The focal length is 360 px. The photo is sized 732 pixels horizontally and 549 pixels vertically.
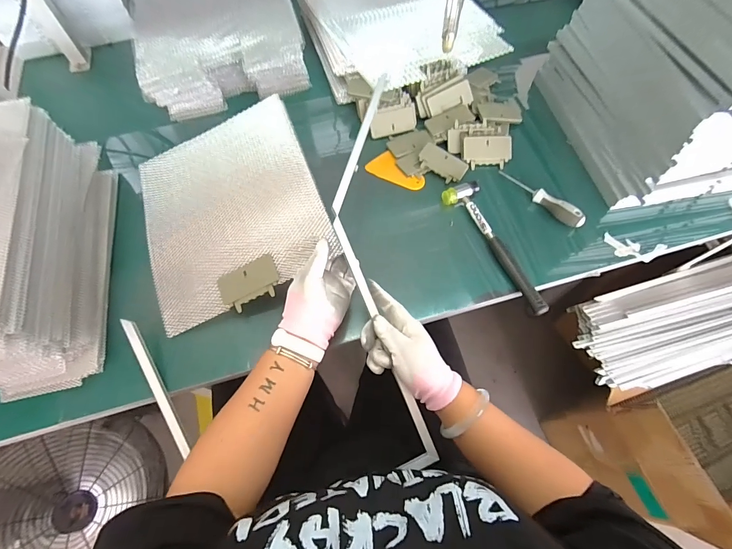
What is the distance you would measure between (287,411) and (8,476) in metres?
0.764

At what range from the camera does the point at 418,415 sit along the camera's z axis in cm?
45.2

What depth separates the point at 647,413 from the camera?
71.4 cm

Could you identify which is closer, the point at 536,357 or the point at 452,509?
the point at 452,509

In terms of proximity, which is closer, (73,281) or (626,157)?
(73,281)

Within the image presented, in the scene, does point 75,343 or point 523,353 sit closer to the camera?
point 75,343

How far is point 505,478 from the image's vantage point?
394 millimetres

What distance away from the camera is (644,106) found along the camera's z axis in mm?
499

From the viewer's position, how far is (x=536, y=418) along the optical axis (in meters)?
1.154

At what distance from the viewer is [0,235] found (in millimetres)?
387

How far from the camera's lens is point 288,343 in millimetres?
432

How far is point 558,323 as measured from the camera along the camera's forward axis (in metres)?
1.116

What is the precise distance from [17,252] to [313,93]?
566 millimetres

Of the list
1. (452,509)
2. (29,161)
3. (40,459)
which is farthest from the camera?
(40,459)

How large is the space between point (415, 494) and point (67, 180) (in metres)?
0.584

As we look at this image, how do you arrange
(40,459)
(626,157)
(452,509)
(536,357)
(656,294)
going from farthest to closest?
(536,357), (40,459), (656,294), (626,157), (452,509)

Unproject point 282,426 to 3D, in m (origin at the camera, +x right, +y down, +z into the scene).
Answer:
(-0.097, 0.178, 0.418)

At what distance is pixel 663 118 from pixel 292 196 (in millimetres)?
507

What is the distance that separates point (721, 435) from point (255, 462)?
100.5cm

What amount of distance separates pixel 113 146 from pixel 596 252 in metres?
1.241

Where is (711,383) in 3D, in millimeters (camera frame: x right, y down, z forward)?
(794, 250, 823)

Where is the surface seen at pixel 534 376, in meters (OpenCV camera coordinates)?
(0.549, 0.330, 1.164)

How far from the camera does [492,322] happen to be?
3.991ft
